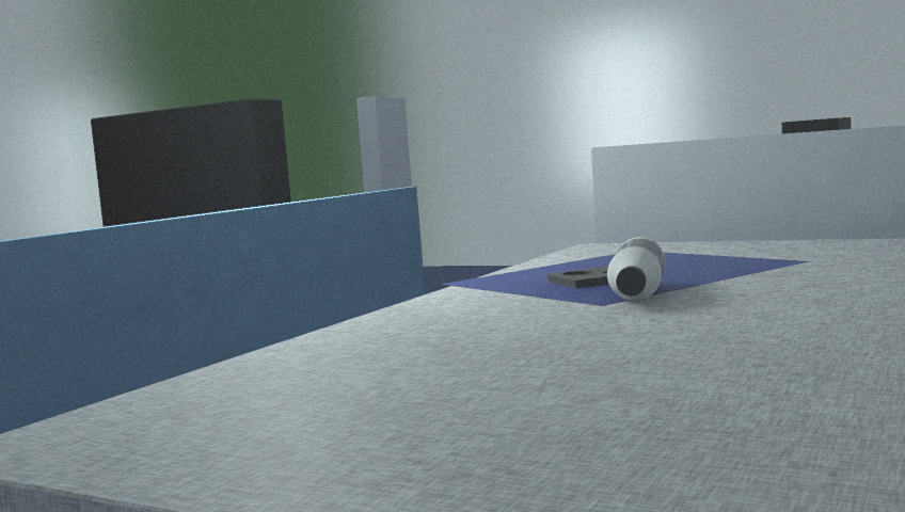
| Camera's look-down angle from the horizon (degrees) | 6 |
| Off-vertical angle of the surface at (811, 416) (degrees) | 90 |
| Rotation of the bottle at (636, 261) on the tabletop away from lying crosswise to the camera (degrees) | 75 |
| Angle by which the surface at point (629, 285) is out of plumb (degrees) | 0 |
